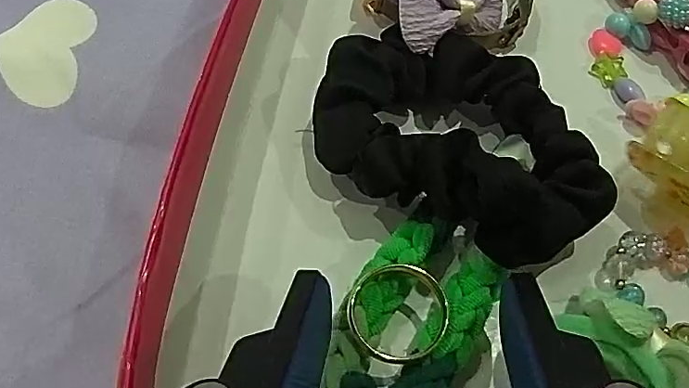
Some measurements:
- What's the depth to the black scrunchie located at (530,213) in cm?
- 12.9 centimetres
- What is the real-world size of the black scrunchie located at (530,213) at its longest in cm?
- 8.4 centimetres
